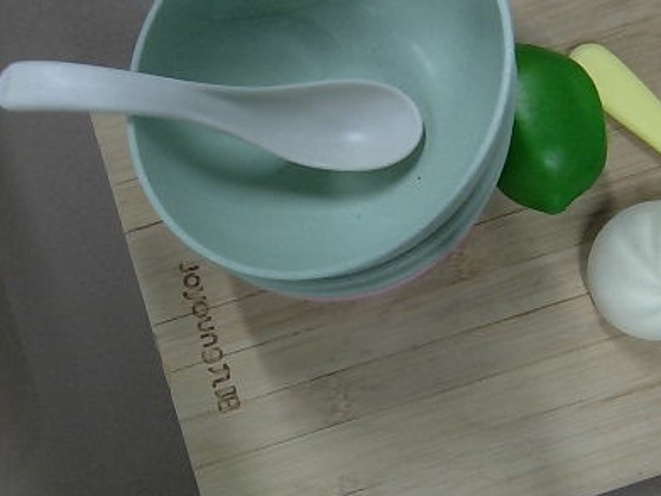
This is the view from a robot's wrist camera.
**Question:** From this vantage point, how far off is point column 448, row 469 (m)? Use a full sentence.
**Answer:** Point column 448, row 469 lies at roughly 0.344 m from the camera.

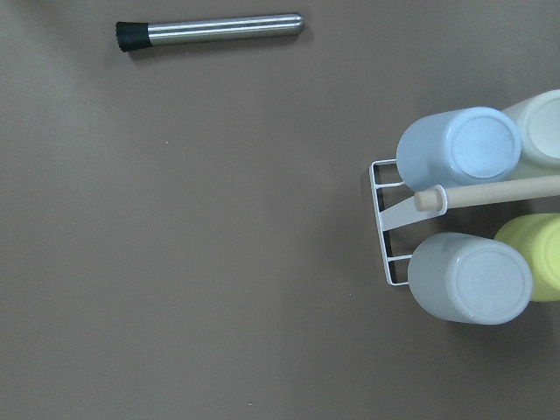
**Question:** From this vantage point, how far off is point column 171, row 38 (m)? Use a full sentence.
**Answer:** Point column 171, row 38 lies at roughly 0.453 m from the camera.

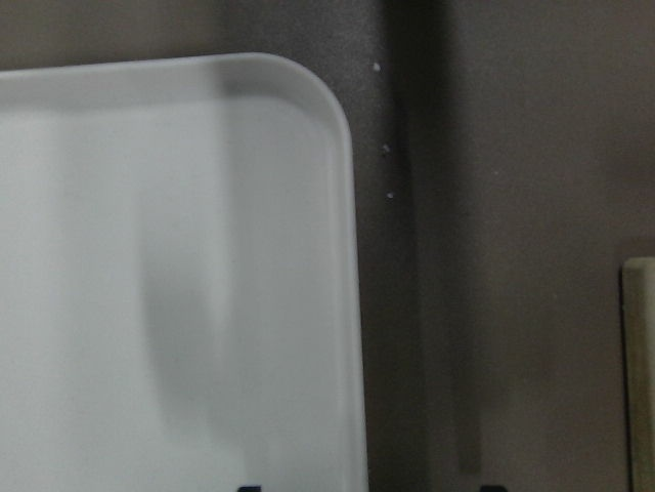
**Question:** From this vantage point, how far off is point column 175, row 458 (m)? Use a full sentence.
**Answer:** Point column 175, row 458 lies at roughly 0.168 m from the camera.

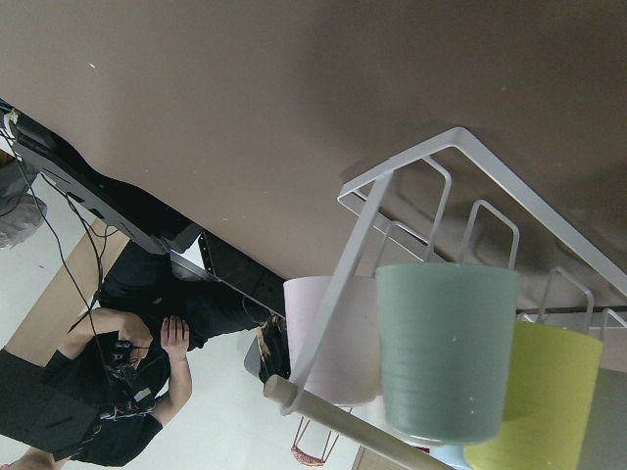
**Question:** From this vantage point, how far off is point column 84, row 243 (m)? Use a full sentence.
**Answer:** Point column 84, row 243 lies at roughly 1.089 m from the camera.

